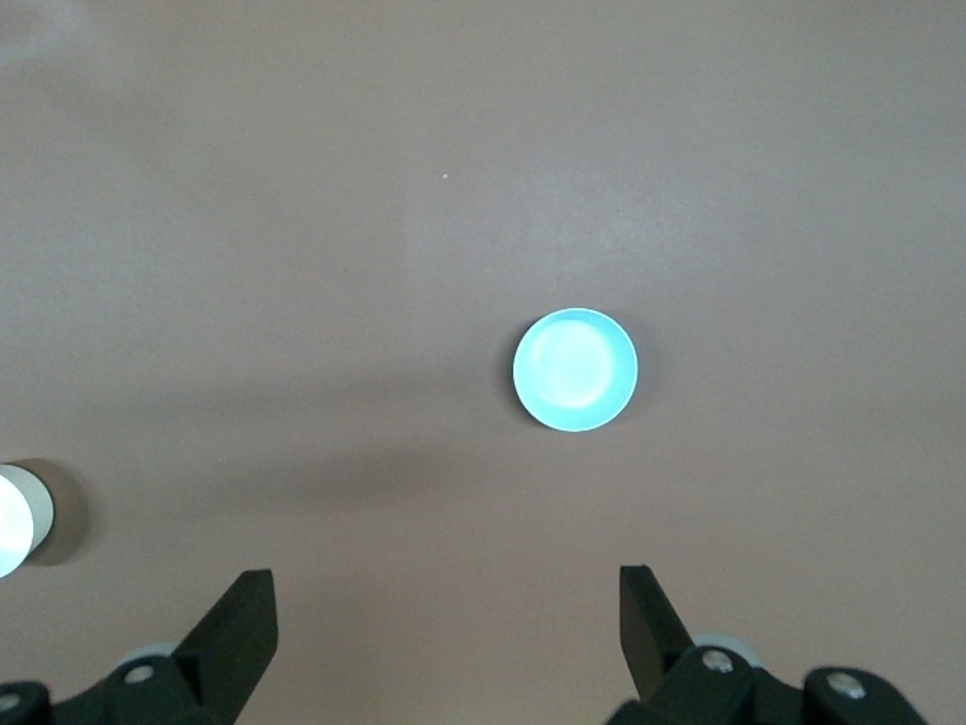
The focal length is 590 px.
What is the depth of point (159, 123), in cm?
57.5
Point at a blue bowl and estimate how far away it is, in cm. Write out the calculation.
Position in the image: (575, 361)
Opposite edges: (513, 370), (637, 370)
Apparent size = 637 - 513 = 124 px
Actual size ≈ 12.3 cm
Distance = focal length × actual size / apparent size = 590 × 12.3 / 124 = 58.5 cm
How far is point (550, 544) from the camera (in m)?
0.631
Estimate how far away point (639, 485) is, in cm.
62.3
